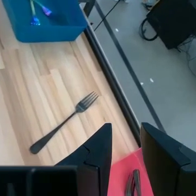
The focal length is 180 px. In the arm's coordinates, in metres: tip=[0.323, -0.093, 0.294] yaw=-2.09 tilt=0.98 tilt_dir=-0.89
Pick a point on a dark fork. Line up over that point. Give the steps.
Dark fork: at (62, 124)
Going straight down, the gripper lands at: (42, 178)
Gap right in the image ~ 0.022 m
Gap up in the image ~ 0.116 m
Image right, in the arm's axes = (cos(yaw), sin(yaw)) = (cos(-2.09), sin(-2.09)) = (-0.496, -0.868)
Image up, in the arm's axes = (-sin(yaw), cos(yaw)) = (0.868, -0.496)
Move = gap right * image right + gap up * image up = 0.022 * (-0.496, -0.868) + 0.116 * (0.868, -0.496) = (0.090, -0.077) m
Target = tip + move = (0.323, -0.093) + (0.090, -0.077) = (0.413, -0.170) m
Distance to move = sqrt(0.090**2 + (-0.077)**2) = 0.118 m
Lined up before the move (within 0.02 m)? 0.118 >= 0.02, so no
